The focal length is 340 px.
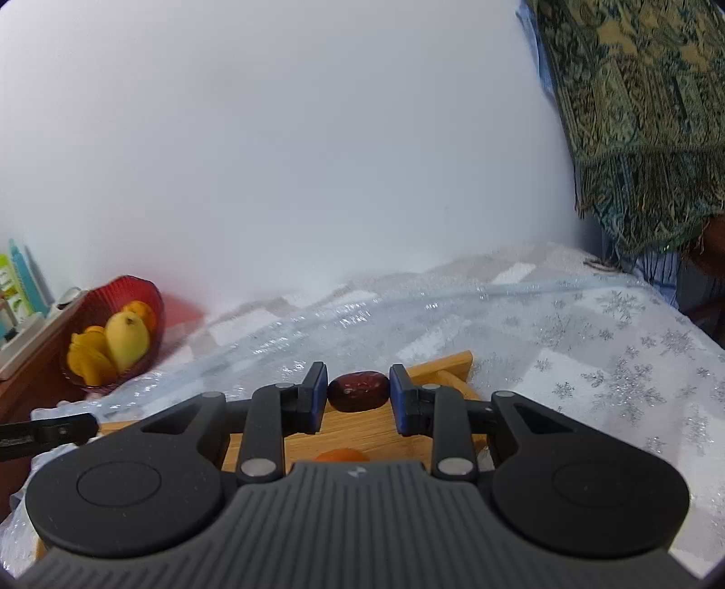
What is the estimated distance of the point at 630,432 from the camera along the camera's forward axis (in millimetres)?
162

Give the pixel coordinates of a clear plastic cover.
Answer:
(635, 362)

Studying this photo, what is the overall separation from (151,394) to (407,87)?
54.4 cm

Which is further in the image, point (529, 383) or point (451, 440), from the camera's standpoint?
point (529, 383)

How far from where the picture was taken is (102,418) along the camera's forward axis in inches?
12.10

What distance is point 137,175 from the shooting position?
0.470 m

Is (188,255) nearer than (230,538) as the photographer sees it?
No

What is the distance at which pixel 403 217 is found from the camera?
522mm

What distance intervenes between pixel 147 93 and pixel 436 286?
0.552m

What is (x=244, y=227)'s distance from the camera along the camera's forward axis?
0.523m

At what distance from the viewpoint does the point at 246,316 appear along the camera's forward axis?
1.684 feet

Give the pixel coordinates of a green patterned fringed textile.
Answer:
[643,113]

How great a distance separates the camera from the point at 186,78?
0.404m

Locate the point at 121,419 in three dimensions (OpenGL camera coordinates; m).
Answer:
(-0.290, -0.157, -0.313)

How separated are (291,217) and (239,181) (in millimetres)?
103

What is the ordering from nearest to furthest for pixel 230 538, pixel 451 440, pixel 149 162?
pixel 230 538, pixel 451 440, pixel 149 162

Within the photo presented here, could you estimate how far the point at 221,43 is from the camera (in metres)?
0.383

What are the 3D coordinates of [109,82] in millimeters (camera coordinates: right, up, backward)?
(-442, 367, -383)

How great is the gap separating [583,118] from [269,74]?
1.593 feet
